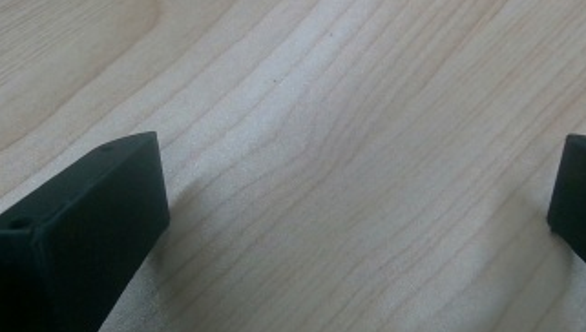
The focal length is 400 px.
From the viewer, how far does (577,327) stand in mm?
85

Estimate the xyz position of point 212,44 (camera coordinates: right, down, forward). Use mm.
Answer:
(-24, -37, 121)

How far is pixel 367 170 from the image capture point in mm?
102

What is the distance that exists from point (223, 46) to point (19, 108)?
0.06m

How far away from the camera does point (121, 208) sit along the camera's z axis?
7.3 cm

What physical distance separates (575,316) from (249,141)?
0.09 metres

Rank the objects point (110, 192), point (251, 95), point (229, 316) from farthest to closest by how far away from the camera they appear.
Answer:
point (251, 95) → point (229, 316) → point (110, 192)

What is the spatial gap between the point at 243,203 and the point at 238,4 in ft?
0.22

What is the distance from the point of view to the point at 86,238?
6.5 cm

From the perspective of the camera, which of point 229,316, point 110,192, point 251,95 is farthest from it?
point 251,95

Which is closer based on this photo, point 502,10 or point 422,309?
point 422,309

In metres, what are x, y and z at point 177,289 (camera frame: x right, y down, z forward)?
(-0.026, 0.028, 0.095)

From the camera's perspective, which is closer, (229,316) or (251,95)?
(229,316)

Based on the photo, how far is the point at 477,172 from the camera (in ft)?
0.33

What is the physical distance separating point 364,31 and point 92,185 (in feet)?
0.29

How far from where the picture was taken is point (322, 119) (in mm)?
108

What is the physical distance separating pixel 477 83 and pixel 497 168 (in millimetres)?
27

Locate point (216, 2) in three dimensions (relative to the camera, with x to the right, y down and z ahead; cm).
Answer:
(-2.5, -5.3, 12.7)

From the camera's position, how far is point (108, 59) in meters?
0.12

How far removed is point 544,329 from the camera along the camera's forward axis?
0.281 ft

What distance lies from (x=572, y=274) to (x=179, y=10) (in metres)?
0.13

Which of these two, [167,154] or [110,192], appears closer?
[110,192]

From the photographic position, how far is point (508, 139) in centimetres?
10.2
